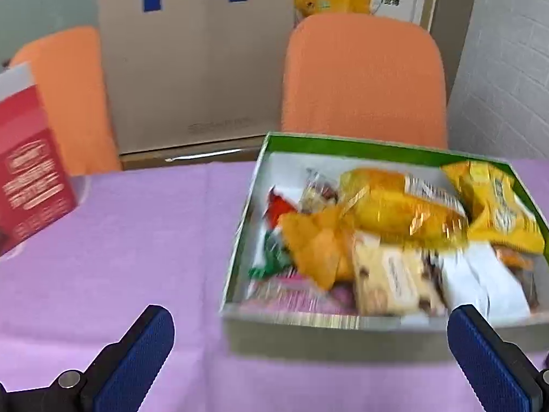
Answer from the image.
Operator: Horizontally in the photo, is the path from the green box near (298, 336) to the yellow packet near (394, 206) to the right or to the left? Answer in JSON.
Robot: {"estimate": "right"}
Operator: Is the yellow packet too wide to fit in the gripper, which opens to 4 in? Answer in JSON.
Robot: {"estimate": false}
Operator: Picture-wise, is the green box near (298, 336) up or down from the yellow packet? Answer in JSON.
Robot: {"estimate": "down"}
